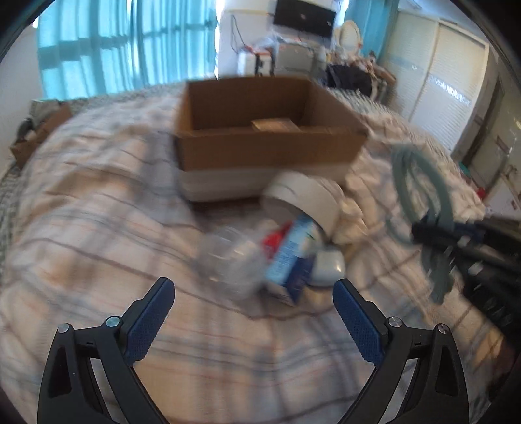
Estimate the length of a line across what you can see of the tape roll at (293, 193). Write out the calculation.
Real span ~ 7.3 cm
Edge pixels: (265, 191), (339, 214)
Apparent span = sqrt((339 - 265)**2 + (214 - 191)**2) = 77 px
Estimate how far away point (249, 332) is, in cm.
14.1
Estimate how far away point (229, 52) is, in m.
1.577
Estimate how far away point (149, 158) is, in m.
0.247
